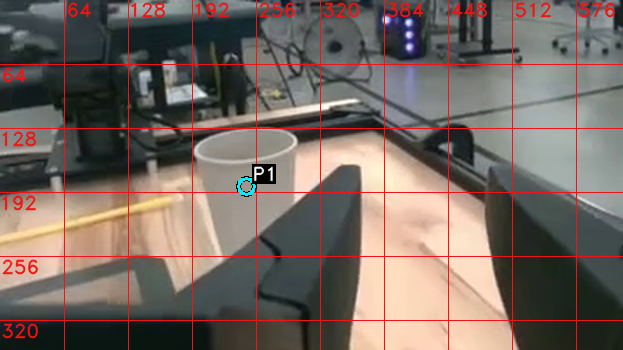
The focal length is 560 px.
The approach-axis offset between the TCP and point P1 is 10.9 inches.
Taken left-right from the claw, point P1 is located 4.2 inches to the left.
